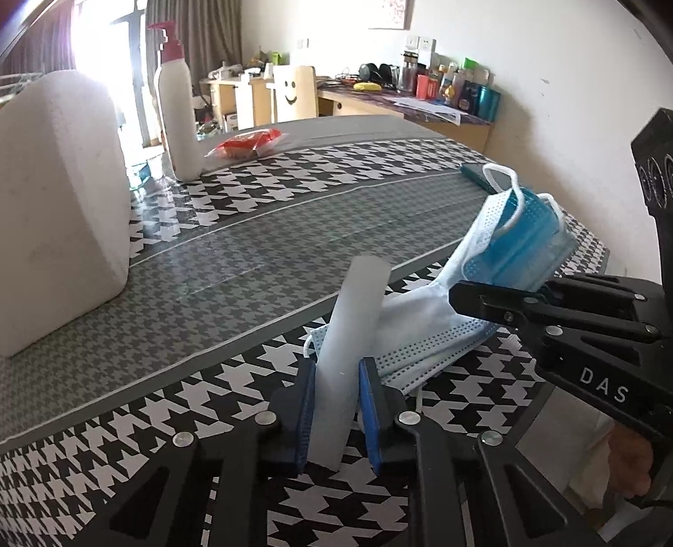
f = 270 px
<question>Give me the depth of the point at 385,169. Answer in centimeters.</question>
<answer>Somewhere near 30.6 cm.</answer>
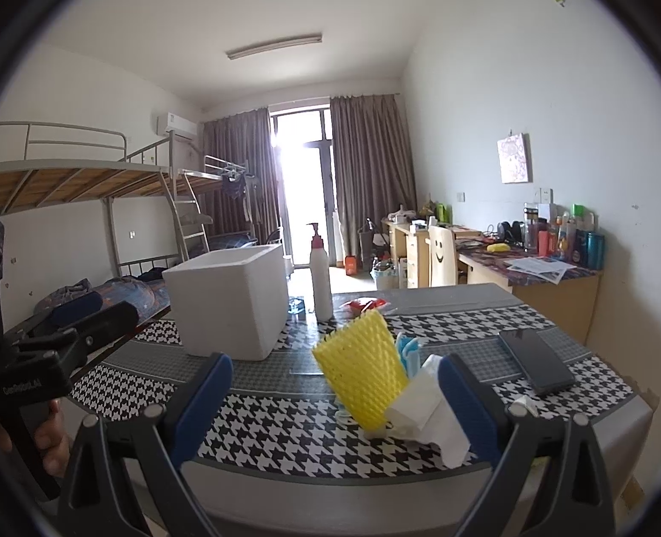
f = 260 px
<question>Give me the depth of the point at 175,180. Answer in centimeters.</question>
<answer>Somewhere near 186.1 cm.</answer>
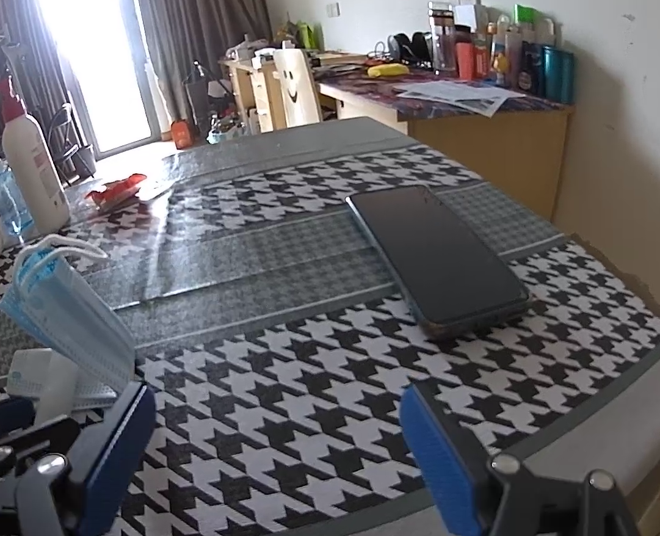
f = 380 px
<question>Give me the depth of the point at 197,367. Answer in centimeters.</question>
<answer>Somewhere near 18.9 cm.</answer>
